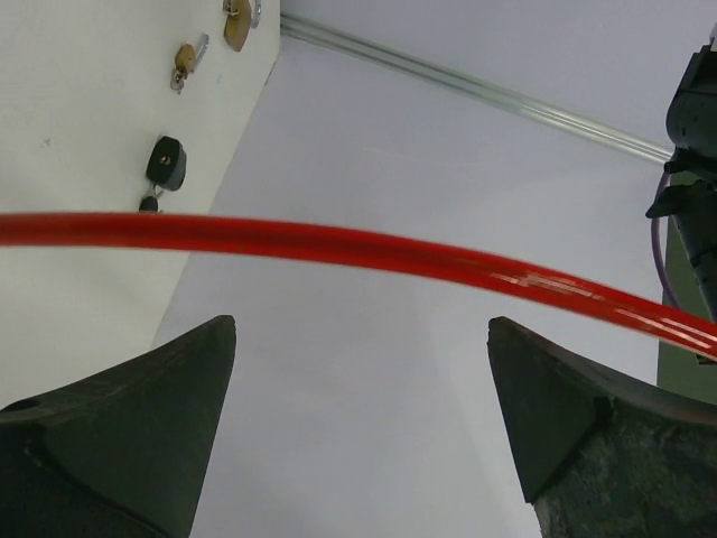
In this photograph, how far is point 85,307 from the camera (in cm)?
45.5

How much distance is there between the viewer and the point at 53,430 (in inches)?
2.48

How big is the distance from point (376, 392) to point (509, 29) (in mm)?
720

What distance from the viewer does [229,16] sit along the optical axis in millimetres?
600

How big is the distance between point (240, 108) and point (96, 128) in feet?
1.411

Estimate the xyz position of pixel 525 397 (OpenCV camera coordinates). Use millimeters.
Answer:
(43, 32, 115)

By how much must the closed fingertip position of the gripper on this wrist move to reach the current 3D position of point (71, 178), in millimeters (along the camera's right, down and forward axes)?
(-251, -101, 225)

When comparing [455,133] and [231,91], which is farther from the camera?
[455,133]

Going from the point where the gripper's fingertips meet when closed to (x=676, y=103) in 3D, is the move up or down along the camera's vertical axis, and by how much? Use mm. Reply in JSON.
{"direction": "up", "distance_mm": 140}

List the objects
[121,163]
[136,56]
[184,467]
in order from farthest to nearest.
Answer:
1. [121,163]
2. [136,56]
3. [184,467]

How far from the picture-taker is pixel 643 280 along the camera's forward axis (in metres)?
0.878

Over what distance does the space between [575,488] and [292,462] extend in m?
0.663

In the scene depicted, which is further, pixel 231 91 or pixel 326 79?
pixel 326 79

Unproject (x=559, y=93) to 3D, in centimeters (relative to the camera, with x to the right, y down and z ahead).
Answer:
(42.1, -38.5, 92.8)

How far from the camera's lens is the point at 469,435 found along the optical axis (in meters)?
0.736

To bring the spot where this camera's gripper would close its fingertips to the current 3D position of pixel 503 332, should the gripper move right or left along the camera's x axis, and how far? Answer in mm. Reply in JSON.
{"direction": "right", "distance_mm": 44}

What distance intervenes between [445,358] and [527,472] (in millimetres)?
671

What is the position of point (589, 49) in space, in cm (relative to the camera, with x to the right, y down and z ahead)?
(43.2, -42.6, 82.3)

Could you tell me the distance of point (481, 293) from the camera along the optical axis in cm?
82.0

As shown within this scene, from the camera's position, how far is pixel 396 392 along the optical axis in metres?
0.740

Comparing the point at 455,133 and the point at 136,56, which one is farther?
the point at 455,133

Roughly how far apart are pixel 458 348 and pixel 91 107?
637 millimetres

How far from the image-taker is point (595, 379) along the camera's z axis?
0.295 feet

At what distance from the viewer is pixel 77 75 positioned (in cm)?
34.4

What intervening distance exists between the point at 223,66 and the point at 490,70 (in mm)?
567

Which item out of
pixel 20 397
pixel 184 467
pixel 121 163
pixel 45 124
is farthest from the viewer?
pixel 121 163

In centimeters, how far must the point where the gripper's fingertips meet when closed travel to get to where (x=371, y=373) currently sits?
61.3
